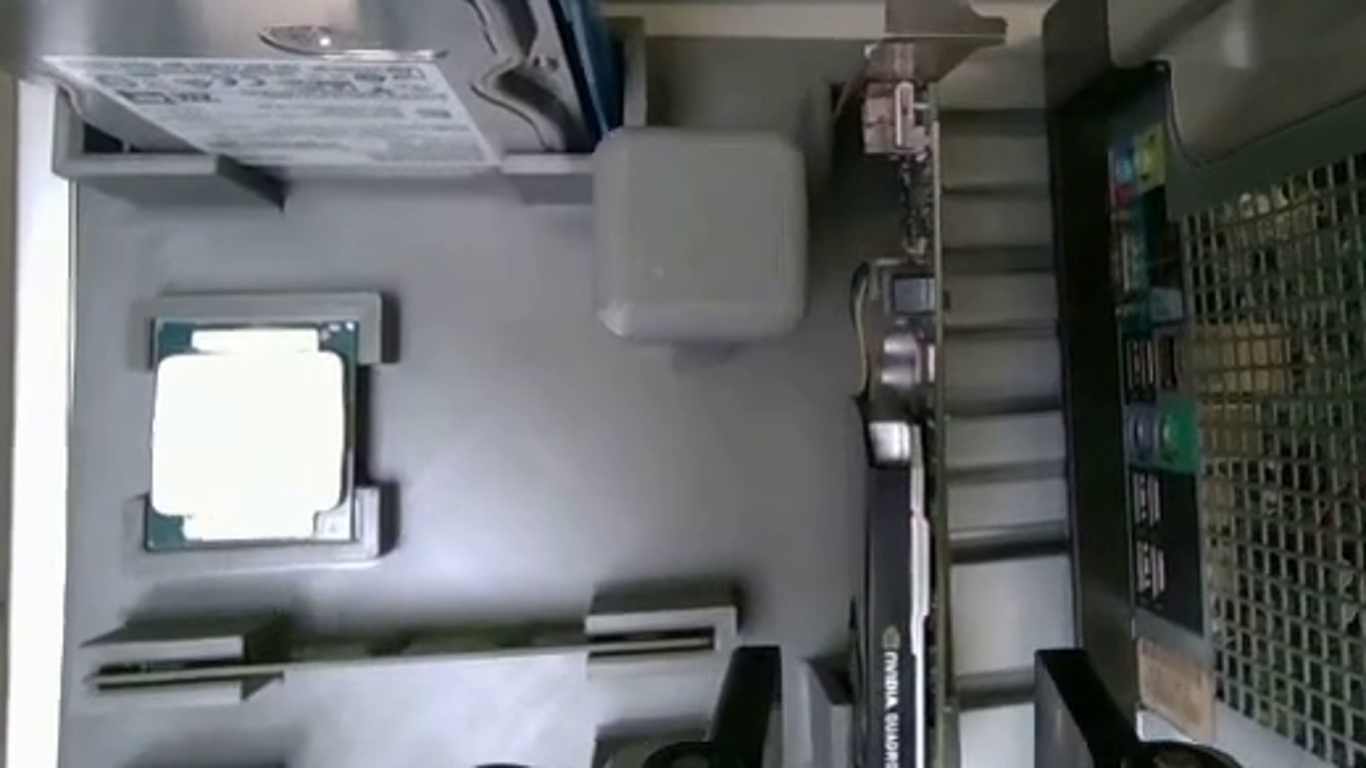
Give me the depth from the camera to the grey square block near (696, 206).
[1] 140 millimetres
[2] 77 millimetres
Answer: 1
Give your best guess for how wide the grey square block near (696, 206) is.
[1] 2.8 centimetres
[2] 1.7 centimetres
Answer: 1
